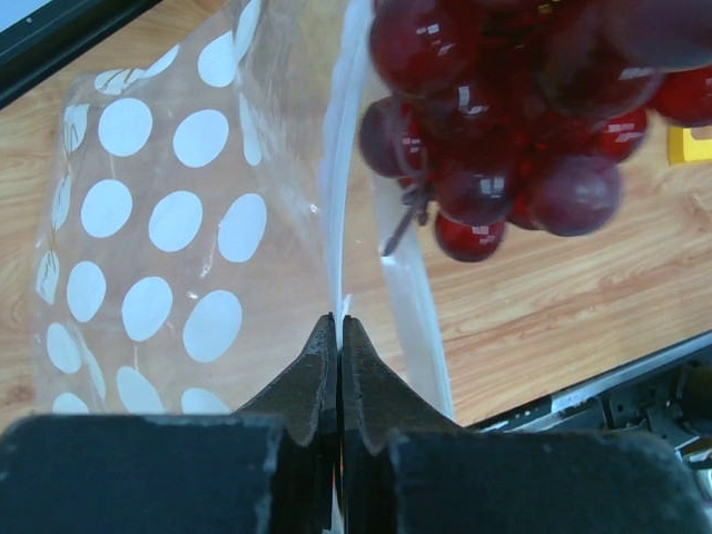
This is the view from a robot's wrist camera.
Operator: How far is point (272, 297) from me, looking through this camera? Answer in a sentence.
Robot: Measured from the camera, point (272, 297) is 31.1 centimeters away.
Operator: How far is point (92, 375) from me, looking through this camera? Answer in a sentence.
Robot: Measured from the camera, point (92, 375) is 28.5 centimeters away.
Operator: How far is point (151, 350) from me, looking through this camera? Answer in a sentence.
Robot: Measured from the camera, point (151, 350) is 29.0 centimeters away.
